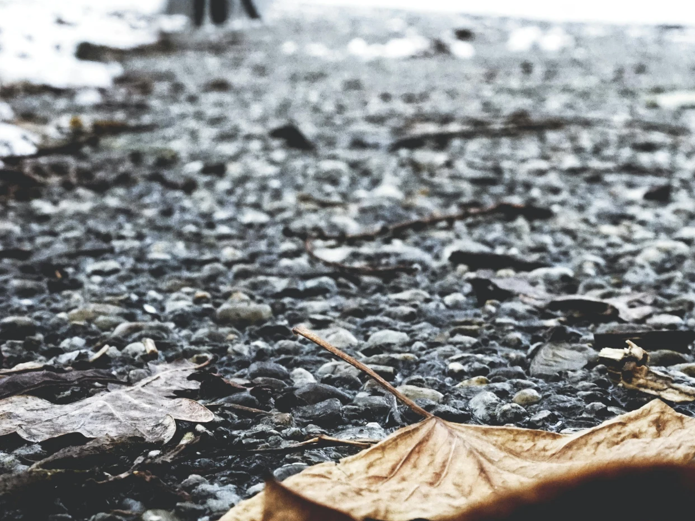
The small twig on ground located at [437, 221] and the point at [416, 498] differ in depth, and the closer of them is the point at [416, 498].
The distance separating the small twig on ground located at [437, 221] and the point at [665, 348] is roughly 173 millimetres.
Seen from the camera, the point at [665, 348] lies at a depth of 552 millimetres.
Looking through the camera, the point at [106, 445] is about 489 millimetres away.
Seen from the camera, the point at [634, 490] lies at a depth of 401 millimetres.
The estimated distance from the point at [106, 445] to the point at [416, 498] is 125 millimetres.
